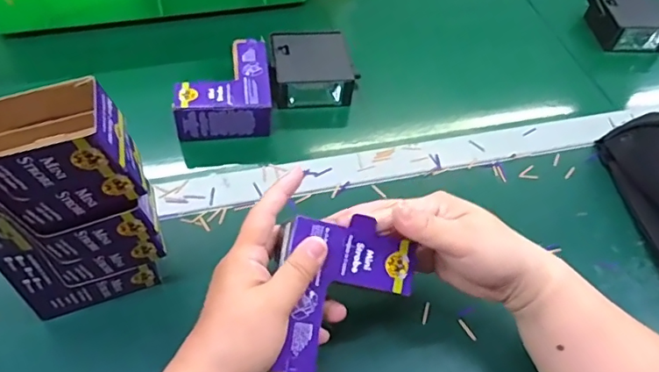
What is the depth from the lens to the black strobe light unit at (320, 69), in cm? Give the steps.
Edges: (270, 75), (359, 75)
Physical span parallel to the image plane ≈ 10.5 cm
Span in pixels = 359 - 270 = 89 px
Focal length ≈ 510 px
Distance = focal length · physical span / span in pixels = 510 · 10.5 / 89 = 60.2 cm
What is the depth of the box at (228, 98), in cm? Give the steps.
Edges: (235, 40), (235, 138)
Physical span parallel to the image plane ≈ 10.7 cm
Span in pixels = 138 - 40 = 98 px
Distance = focal length · physical span / span in pixels = 510 · 10.7 / 98 = 55.7 cm
